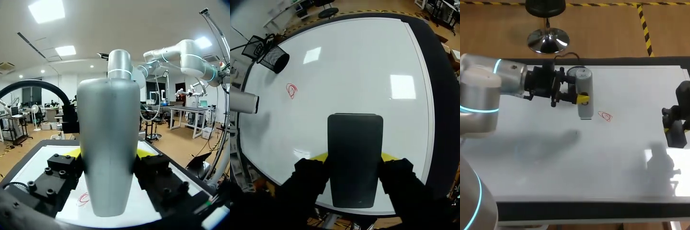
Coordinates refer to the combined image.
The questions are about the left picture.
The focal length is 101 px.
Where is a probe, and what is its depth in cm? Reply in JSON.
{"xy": [108, 143], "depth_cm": 7.4}
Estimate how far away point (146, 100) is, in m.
4.95
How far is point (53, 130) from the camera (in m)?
3.26
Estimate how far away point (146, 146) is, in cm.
48.0
